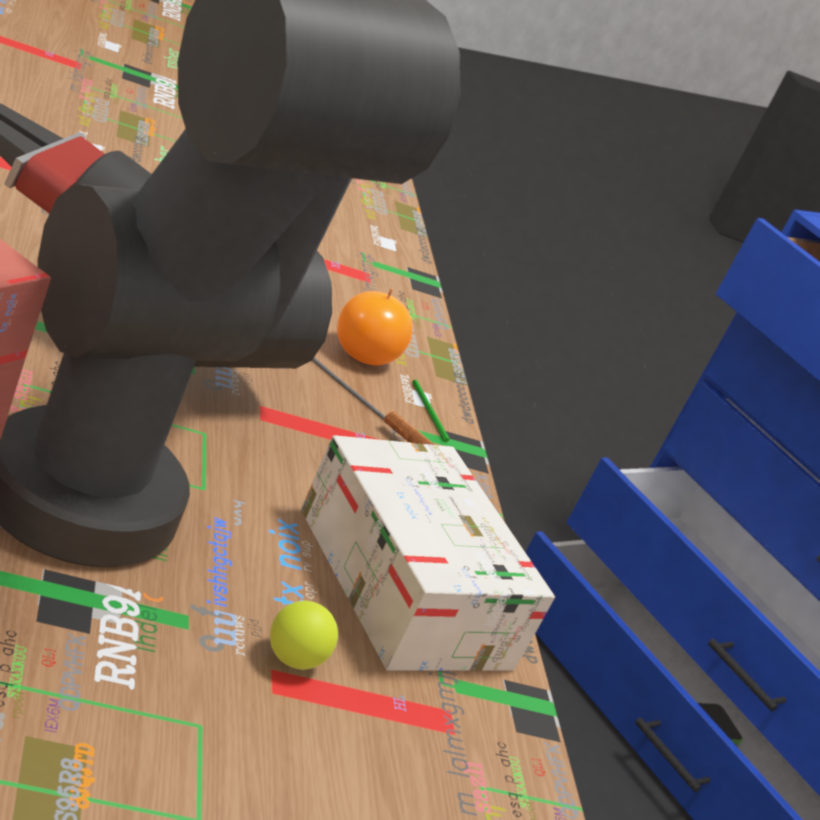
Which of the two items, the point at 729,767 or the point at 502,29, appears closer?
the point at 729,767

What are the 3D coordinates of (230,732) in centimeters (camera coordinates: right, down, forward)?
(-9.8, 17.6, 83.2)

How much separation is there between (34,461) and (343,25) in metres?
0.350

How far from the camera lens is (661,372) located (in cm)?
314.1

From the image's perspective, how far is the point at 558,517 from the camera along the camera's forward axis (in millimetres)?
2470

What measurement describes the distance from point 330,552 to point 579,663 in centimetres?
114.3

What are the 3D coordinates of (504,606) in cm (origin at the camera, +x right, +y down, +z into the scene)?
(5.8, 12.1, 93.8)

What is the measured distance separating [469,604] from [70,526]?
24.1 centimetres

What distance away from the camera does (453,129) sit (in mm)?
3970

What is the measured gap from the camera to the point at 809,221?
201.2cm

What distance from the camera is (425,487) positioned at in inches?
39.46

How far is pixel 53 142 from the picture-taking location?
1.109 m

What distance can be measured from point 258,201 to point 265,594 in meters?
0.282

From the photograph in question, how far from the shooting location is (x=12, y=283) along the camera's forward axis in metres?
0.807

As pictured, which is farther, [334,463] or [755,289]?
[755,289]

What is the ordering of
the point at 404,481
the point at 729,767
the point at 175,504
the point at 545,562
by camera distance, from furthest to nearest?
the point at 545,562 > the point at 729,767 > the point at 404,481 > the point at 175,504

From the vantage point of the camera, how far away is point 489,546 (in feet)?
3.187
